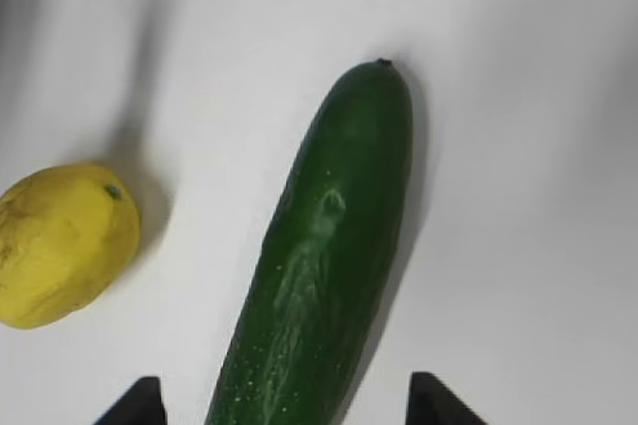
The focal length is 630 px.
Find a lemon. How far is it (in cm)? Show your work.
Pixel: (58, 237)
Endpoints: (19, 182), (84, 305)
Size in the image = √((84 - 19)² + (305 - 182)²) = 139 px
Physical size ≈ 4.6 cm
Depth = focal length × physical size / size in the image = 630 × 4.6 / 139 = 20.8 cm
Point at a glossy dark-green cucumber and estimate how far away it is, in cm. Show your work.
Pixel: (330, 241)
Endpoints: (254, 275), (376, 314)
Size in the image = √((376 - 254)² + (314 - 275)²) = 128 px
Physical size ≈ 4.1 cm
Depth = focal length × physical size / size in the image = 630 × 4.1 / 128 = 20.2 cm
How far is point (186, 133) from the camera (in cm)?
22.2
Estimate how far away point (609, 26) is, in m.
0.180
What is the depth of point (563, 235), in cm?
20.0
